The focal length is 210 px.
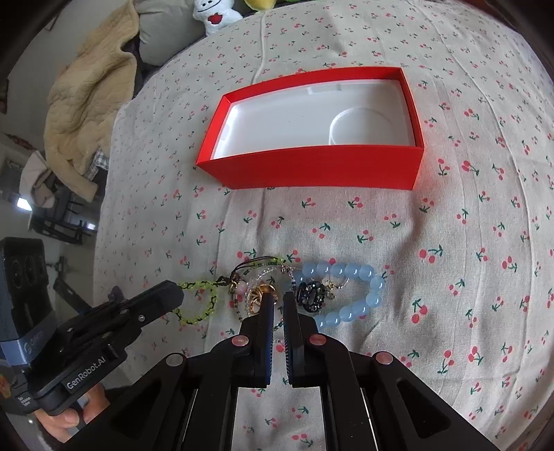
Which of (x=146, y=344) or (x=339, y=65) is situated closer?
(x=339, y=65)

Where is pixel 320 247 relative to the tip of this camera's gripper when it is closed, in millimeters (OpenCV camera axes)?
(31, -34, 34)

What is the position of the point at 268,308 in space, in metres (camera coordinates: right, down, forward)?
(-0.005, 0.030, 0.096)

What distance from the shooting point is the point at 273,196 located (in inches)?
7.58

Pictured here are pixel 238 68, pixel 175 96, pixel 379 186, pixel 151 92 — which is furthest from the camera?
pixel 151 92

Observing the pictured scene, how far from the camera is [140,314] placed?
11.8 centimetres

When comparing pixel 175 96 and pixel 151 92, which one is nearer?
pixel 175 96

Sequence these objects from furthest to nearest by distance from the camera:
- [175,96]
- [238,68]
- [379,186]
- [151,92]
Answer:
1. [151,92]
2. [175,96]
3. [238,68]
4. [379,186]

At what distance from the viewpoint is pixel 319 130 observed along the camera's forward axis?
14.9 cm

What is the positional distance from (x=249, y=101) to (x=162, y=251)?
199mm

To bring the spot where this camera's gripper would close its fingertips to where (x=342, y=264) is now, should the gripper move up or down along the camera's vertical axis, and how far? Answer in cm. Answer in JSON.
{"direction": "up", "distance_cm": 2.2}

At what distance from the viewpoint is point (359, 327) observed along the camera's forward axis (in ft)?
0.454

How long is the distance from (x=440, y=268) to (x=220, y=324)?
0.189 meters

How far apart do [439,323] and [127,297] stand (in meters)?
0.380

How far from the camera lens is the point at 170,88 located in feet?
1.080

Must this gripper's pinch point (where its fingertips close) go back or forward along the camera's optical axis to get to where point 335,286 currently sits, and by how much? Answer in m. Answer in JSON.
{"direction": "forward", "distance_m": 0.023}

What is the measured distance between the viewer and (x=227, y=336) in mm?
178

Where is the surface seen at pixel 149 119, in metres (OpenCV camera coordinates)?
(-0.311, -0.301, 0.381)

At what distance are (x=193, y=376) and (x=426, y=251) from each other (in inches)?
6.14

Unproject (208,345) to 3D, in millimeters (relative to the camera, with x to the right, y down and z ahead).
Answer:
(-67, 97, 181)

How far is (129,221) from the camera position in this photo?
0.989 feet

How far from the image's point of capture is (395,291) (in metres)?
0.132

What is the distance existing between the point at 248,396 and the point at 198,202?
203mm

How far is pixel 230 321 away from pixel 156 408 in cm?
14.3

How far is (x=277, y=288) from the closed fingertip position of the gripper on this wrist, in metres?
0.041

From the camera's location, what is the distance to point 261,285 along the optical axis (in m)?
0.175

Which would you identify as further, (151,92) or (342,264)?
(151,92)
